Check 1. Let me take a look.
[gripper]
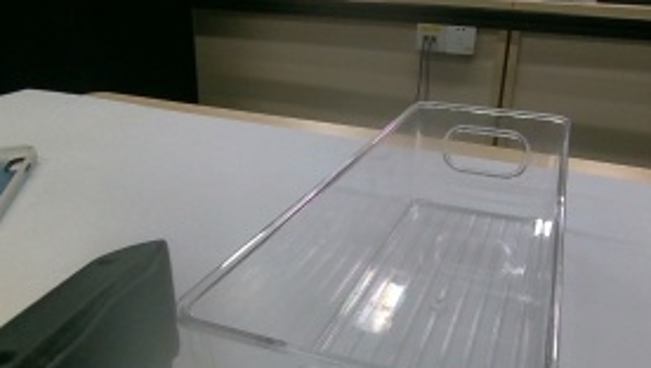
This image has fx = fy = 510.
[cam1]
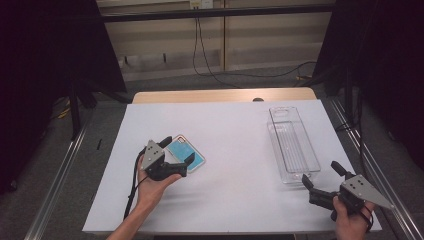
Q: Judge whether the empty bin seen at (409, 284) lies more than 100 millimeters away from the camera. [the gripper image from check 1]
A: yes
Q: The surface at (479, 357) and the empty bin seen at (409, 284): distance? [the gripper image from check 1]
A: About 63 millimeters, straight-line.
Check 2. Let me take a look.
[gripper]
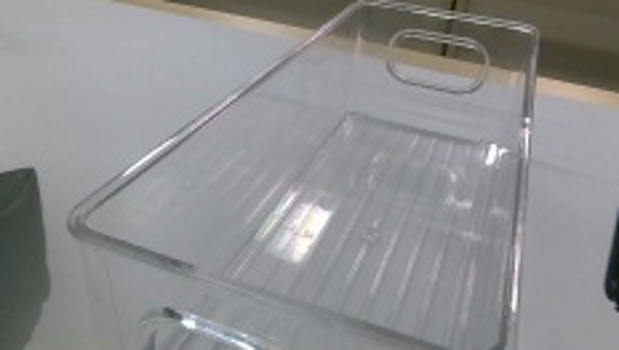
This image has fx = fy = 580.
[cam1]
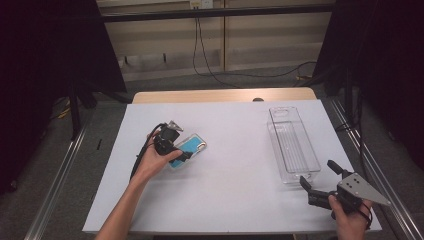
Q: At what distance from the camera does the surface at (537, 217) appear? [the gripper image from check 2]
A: Approximately 285 millimeters.
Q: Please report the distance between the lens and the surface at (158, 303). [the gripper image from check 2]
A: Roughly 129 millimeters from the viewpoint.
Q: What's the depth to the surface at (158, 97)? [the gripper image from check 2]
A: Somewhere near 366 millimeters.
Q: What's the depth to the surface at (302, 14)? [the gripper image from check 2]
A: The surface at (302, 14) sits about 1604 millimeters away.
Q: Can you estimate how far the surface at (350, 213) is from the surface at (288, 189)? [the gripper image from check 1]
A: Roughly 151 millimeters.
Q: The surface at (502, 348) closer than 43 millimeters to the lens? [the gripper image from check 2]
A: no
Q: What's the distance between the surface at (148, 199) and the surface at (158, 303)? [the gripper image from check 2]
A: I'd say 39 millimeters.
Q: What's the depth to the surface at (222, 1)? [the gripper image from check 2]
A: It's 1657 millimeters away.
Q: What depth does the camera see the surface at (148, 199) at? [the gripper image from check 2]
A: Estimated at 159 millimeters.
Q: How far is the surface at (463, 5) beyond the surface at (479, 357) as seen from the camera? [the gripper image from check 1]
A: Something like 1043 millimeters.
